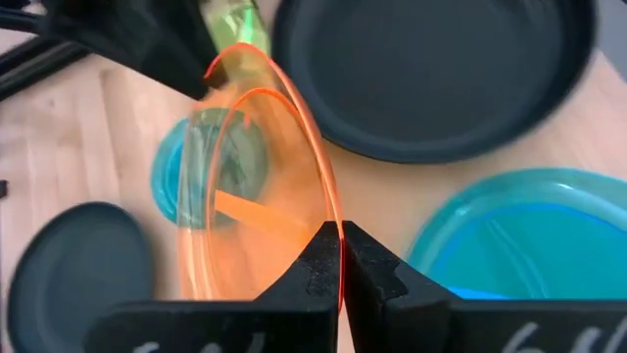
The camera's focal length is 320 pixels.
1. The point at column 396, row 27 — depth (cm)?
About 22.6 centimetres
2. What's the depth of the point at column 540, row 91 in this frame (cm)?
About 17.8 centimetres
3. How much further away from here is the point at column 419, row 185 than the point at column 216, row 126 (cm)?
About 3.3 centimetres
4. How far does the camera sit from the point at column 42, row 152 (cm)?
About 46.4 centimetres
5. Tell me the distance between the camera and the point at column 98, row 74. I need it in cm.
About 48.7 centimetres
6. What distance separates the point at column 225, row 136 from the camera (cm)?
About 16.2 centimetres
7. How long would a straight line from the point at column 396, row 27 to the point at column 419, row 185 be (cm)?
About 11.6 centimetres
